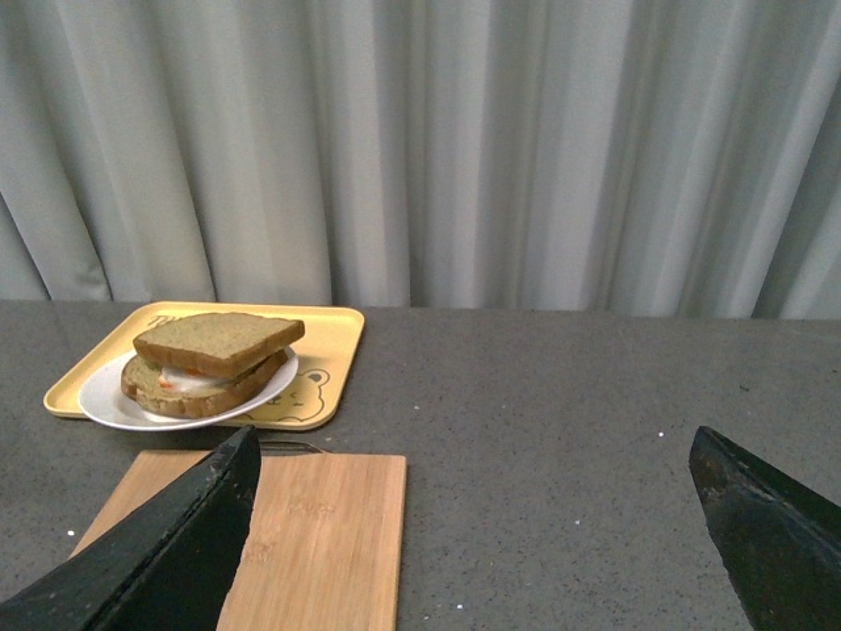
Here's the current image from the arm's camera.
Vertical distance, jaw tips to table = 0.279 m.
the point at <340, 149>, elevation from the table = 0.214 m.
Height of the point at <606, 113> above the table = 0.257 m.
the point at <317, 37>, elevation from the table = 0.336 m.
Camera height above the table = 0.349 m.
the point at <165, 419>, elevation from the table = 0.031 m.
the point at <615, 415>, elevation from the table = 0.000 m.
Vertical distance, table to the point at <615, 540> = 0.000 m.
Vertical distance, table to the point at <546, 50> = 0.320 m.
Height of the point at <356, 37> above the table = 0.336 m.
